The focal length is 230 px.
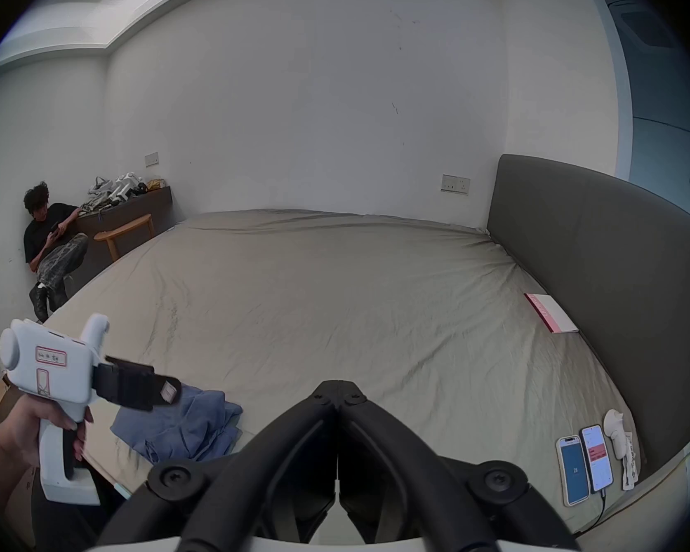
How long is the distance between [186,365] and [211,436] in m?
0.197

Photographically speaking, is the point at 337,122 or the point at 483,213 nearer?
the point at 337,122

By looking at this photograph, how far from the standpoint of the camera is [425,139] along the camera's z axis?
1126 millimetres

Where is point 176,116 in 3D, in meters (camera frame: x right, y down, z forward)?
(-1.176, -1.145, 1.114)

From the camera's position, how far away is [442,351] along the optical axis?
0.487m

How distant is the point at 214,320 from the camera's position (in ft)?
1.784

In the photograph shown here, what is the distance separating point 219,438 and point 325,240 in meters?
0.852

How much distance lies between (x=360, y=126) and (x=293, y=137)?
0.391 m

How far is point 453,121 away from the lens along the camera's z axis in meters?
1.043

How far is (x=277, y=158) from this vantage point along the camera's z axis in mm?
1259

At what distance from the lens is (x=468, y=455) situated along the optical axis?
277 millimetres

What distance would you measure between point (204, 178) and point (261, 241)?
0.874m

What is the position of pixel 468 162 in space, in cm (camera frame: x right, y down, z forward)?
(72.1, -66.5, 114.6)

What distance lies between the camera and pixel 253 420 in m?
0.331

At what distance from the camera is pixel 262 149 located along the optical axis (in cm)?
123.6

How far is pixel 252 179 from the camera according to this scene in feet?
4.390

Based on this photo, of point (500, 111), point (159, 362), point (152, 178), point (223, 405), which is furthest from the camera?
point (152, 178)

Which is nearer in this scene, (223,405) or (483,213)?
(223,405)

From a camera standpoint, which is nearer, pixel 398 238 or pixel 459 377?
pixel 459 377

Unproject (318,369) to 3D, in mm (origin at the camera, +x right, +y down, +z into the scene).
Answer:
(-53, 187, 442)

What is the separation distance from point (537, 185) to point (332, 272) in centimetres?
96.6

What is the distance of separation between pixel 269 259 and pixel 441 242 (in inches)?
30.77

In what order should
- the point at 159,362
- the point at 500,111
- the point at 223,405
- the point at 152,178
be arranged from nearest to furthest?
the point at 223,405 < the point at 159,362 < the point at 500,111 < the point at 152,178
